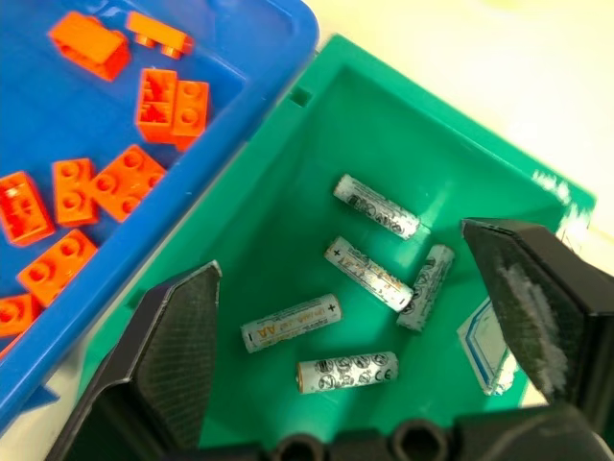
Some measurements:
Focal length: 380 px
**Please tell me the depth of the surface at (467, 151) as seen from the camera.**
15.4 cm.

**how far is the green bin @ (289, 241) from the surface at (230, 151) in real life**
7.0 cm.

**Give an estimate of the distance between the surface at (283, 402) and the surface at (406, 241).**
10.8 cm.

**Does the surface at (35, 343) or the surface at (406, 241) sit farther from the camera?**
The surface at (406, 241).

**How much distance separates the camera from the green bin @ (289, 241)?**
20.5 cm.

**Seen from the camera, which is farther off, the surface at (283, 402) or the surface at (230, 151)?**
The surface at (283, 402).

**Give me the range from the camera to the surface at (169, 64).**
21.3 cm.

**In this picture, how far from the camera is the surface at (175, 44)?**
20.6 cm.

